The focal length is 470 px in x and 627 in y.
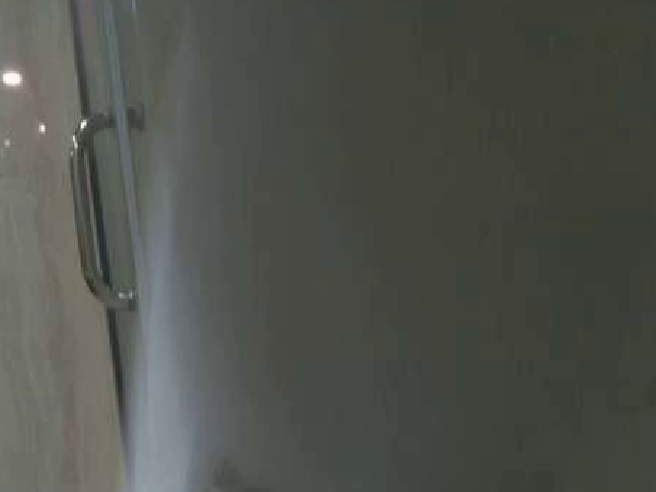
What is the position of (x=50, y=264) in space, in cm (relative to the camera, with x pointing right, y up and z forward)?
(-40.6, -2.1, 70.2)

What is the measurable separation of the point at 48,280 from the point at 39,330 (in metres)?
0.056

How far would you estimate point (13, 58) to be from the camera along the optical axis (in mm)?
681

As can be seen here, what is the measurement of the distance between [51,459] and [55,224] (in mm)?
263

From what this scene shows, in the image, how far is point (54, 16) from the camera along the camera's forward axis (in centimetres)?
69.3

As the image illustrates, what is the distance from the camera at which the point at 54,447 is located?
2.344 feet

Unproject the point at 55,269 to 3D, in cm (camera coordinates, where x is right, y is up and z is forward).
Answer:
(-39.9, -2.5, 70.5)

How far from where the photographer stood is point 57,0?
0.691 m

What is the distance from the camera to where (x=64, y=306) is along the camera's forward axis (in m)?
0.710

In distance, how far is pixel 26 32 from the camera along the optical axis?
0.684 m

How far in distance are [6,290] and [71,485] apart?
0.778 feet

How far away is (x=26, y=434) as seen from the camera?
0.703 meters

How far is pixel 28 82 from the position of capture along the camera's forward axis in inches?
27.00

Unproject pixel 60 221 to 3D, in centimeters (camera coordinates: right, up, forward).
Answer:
(-39.2, 2.7, 70.4)

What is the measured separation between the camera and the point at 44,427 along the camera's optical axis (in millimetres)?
710
